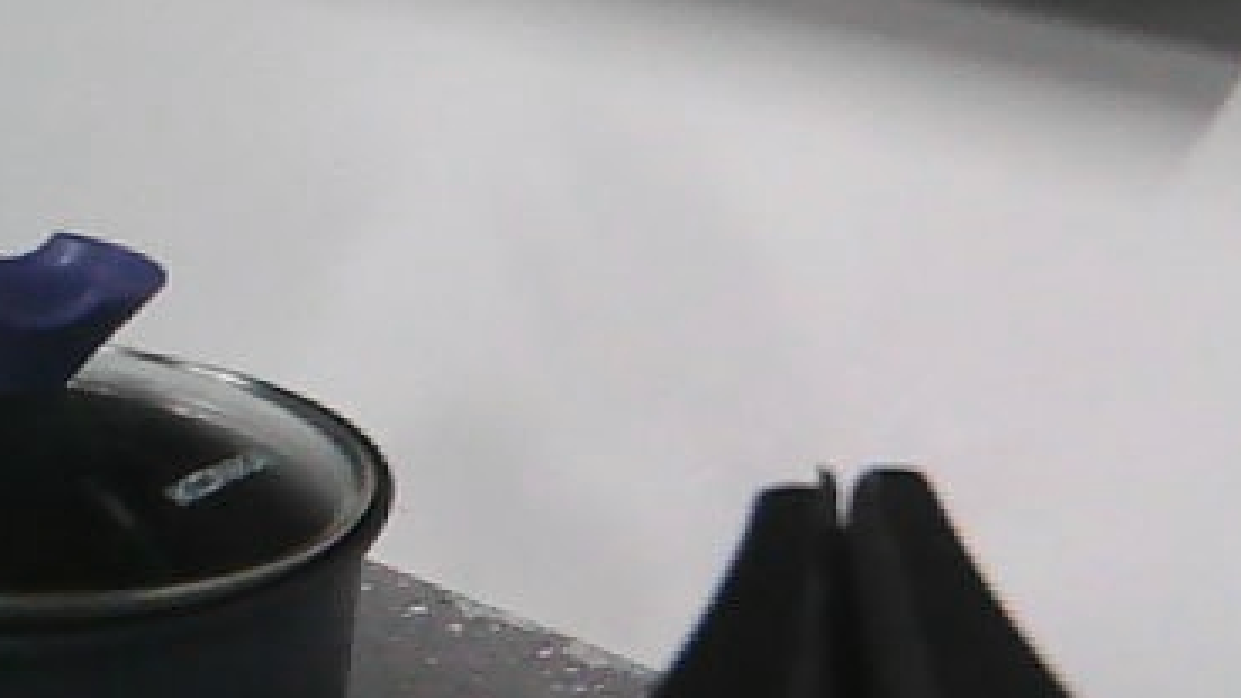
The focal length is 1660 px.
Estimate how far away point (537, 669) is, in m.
0.619
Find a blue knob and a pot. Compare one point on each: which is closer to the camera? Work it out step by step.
Blue knob: at (18, 322), depth ≈ 36.1 cm
Pot: at (62, 605), depth ≈ 32.1 cm
Depths: 32.1 < 36.1
Closer to the camera: pot
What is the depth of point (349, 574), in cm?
39.0
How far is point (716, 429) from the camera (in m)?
0.613
